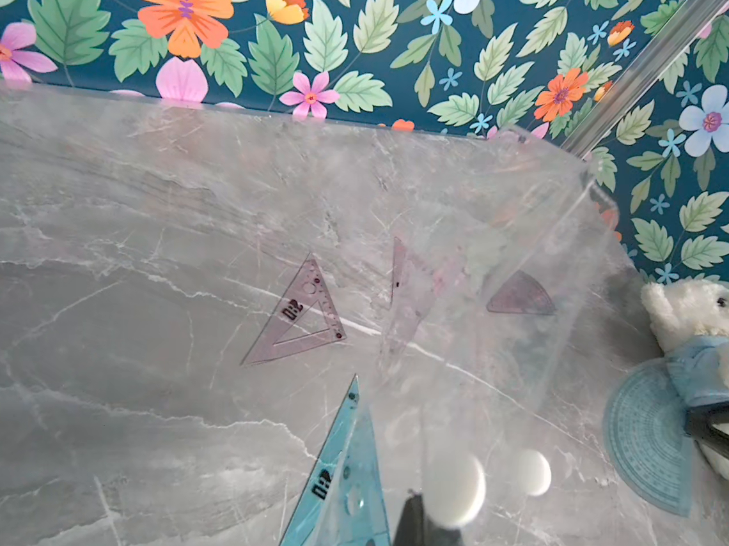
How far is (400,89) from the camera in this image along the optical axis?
51.3 centimetres

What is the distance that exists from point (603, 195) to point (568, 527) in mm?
525

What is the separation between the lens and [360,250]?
1.342 ft

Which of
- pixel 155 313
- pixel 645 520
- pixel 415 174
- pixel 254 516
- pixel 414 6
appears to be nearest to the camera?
pixel 254 516

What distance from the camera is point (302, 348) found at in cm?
33.9

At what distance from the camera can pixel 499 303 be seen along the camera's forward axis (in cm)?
43.7

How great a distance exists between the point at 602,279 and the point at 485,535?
1.193 ft

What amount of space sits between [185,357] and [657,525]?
1.397 feet

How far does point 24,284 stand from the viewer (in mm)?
302

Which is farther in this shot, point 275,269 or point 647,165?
point 647,165

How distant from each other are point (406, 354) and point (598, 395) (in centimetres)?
22.4

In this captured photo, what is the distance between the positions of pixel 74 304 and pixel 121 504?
0.12 metres

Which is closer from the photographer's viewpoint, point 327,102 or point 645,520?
point 645,520

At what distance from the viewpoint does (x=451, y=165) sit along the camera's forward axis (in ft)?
1.76

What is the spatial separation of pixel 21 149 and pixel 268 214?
0.17 m

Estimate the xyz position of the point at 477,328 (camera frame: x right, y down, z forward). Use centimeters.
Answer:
(11.1, 5.1, 40.8)

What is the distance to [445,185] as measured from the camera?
0.51 metres

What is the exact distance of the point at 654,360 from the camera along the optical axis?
1.581ft

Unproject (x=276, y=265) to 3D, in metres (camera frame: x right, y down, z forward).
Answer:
(-0.069, -0.005, 0.370)

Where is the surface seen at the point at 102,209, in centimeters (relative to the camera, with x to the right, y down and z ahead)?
(-18.4, -4.3, 34.6)

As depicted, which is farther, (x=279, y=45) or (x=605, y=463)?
(x=279, y=45)

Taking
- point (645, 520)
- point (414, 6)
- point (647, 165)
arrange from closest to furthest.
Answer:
point (645, 520) → point (414, 6) → point (647, 165)

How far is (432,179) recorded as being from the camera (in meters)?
0.51
